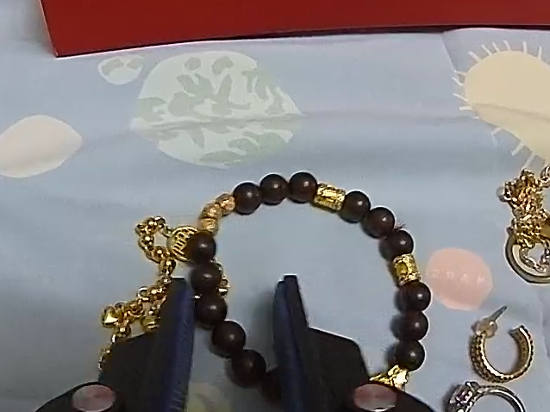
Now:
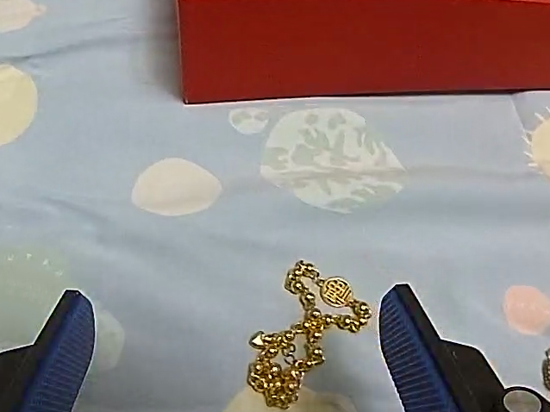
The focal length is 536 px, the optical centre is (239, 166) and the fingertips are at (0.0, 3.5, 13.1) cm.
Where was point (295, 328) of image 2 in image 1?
[142, 295]
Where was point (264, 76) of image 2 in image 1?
[140, 17]
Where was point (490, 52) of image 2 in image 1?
out of view
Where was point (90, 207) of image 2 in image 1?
out of view
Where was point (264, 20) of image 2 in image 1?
out of view
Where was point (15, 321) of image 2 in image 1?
out of view
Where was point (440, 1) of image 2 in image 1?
out of view
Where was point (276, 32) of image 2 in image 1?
out of view
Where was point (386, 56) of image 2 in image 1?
out of view
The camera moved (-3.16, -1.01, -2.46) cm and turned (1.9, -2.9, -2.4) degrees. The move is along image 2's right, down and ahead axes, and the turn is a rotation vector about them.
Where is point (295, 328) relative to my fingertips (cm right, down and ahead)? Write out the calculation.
Same point in image 1: (142, 295)
Lens distortion: small
Without the rotation = (142, 295) rotated by (-1.9, 2.9, 2.4) degrees = (163, 309)
Parallax in x = 163 − 295 = -132 px
Pixels from centre = 163 − 239 = -76 px
Depth = (focal length × move right − pixels from centre × move ahead) ÷ parallax = (536 × (-3.16) − (-76) × (-2.46)) ÷ (-132) = (-1693.76 − 186.96) ÷ (-132) = -1880.72 ÷ (-132) = 14.2 cm
Right of the camera ≈ 1.6 cm
Down from the camera ≈ 4.5 cm
Offset = (right, down, depth) − fingertips = (1.6, 4.5, 14.2) − (0.0, 3.5, 13.1) = (1.6, 1.0, 1.1) cm
Between the fingers? maybe
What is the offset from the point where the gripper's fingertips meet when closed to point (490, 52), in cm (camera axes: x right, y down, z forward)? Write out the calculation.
Same point in image 1: out of view, so can't triangulate
Depth by eye ≈ 19.2 cm
Right of the camera ≈ 10.0 cm
Down from the camera ≈ -4.5 cm
Offset = (right, down, depth) − fingertips = (10.0, -4.5, 19.2) − (0.0, 3.5, 13.1) = (10.0, -8.0, 6.1) cm
Between the fingers? no
